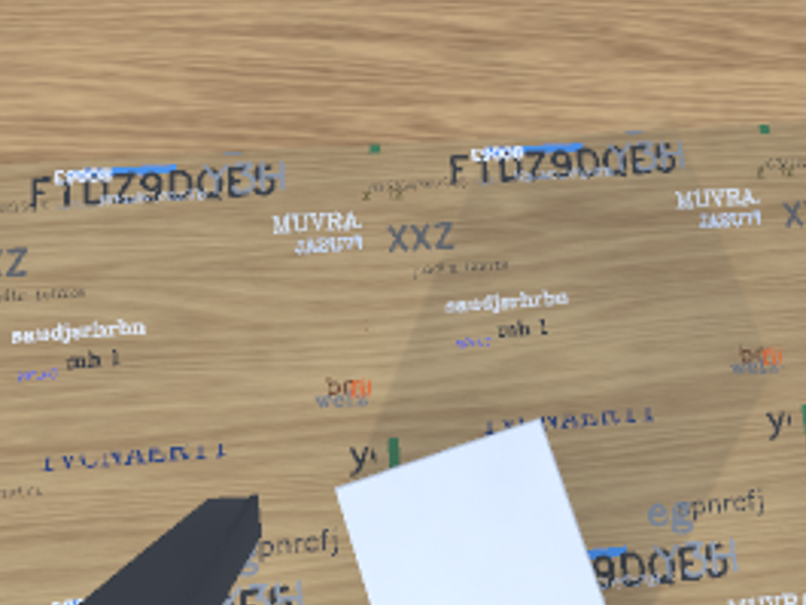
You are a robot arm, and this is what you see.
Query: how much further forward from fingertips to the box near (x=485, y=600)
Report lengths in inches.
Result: 5.5 in
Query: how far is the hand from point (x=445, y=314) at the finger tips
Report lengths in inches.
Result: 9.2 in
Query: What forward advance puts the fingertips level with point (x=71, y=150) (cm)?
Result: 24.0 cm
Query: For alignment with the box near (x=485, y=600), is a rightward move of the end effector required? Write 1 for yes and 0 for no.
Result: 0
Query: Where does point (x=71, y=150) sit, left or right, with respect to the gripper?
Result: left
